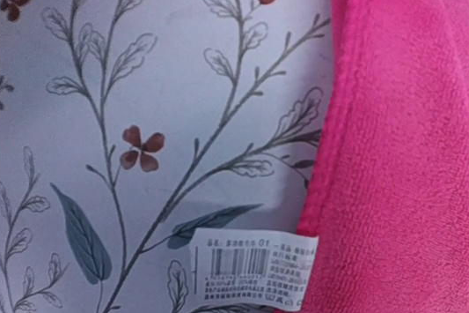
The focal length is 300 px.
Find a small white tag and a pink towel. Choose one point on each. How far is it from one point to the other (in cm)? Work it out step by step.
Small white tag: pixel (261, 268), depth ≈ 8.4 cm
Pink towel: pixel (425, 308), depth ≈ 8.8 cm
Offset across the image ≈ 5.9 cm
Depth offset = 8.8 - 8.4 = 0.4 cm
Straight-line distance = √(offset across the image² + depth offset²) = √(5.9² + 0.4²) = 5.9 cm
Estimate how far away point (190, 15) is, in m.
0.072
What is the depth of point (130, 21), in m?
0.071
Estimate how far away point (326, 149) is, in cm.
8.0
